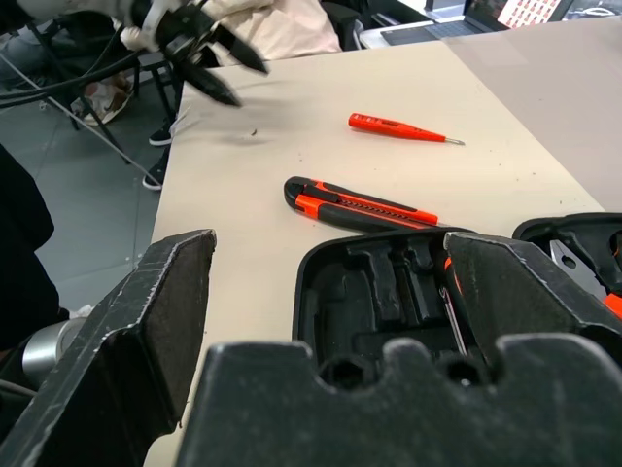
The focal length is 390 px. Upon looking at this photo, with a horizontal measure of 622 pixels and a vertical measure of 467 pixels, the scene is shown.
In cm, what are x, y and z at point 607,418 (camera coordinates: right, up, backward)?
(3.3, -2.0, -4.2)

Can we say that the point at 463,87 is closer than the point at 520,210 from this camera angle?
No

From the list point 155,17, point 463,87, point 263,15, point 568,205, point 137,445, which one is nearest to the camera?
point 137,445

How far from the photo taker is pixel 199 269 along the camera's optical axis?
0.288 ft

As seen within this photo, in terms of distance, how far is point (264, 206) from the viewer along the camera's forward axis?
355 millimetres

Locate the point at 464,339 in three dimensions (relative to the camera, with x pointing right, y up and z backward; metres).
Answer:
(0.094, -0.065, -0.231)

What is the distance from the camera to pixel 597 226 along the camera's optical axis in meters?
0.273

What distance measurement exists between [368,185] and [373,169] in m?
0.024

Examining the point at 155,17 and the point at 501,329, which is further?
the point at 155,17

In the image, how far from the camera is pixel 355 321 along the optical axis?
258 millimetres

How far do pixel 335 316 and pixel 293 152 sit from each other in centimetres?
20.8

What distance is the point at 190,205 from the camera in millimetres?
366

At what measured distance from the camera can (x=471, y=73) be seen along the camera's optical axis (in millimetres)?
500

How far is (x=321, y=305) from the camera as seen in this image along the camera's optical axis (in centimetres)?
26.5

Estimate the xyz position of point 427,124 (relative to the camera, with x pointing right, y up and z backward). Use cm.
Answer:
(13.2, 11.8, -42.3)

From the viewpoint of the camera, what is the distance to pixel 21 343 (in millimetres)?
377

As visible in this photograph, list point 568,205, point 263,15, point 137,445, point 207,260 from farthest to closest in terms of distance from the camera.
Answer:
point 263,15 > point 568,205 > point 207,260 > point 137,445

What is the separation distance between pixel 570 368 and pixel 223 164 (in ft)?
1.278

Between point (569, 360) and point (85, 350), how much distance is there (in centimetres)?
6.4

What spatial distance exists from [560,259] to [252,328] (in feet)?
0.704

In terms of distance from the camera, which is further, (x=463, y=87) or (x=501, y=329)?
(x=463, y=87)

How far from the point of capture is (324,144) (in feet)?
1.358

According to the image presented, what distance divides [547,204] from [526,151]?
7.9cm
